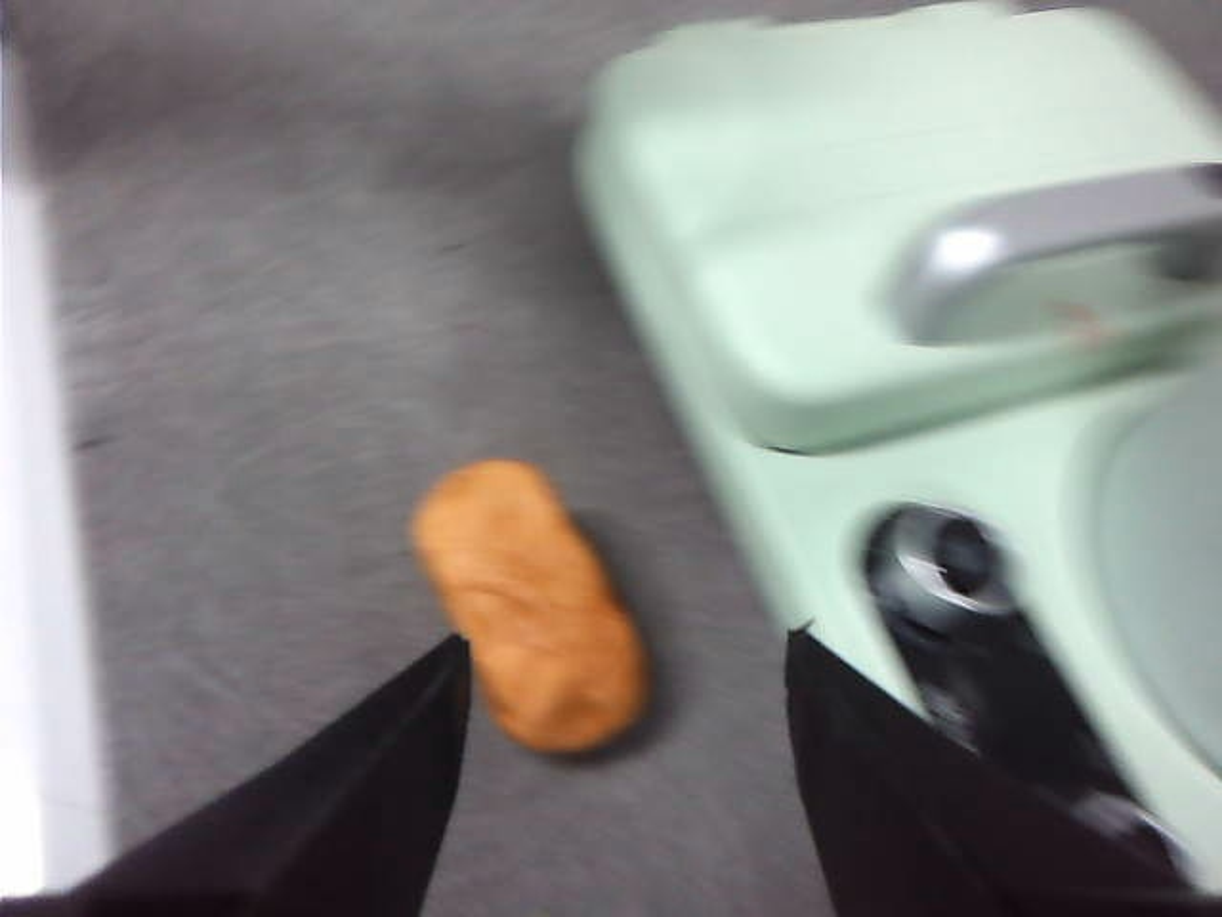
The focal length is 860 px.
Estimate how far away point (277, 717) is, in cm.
27.1
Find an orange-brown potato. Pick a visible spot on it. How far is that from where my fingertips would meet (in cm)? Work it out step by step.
Where the fingertips would meet: at (633, 662), depth ≈ 12.3 cm
Orange-brown potato: at (558, 654), depth ≈ 25.7 cm
Ahead = object depth - fingertip depth = 25.7 - 12.3 = 13.4 cm
Right of the fingertips ≈ -2.1 cm
Down from the fingertips ≈ 3.0 cm
Straight-line distance = √(ahead² + right² + down²) = √(13.4² + (-2.1)² + 3.0²) = 13.9 cm
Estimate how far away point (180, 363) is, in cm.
32.7
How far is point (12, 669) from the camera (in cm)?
26.5
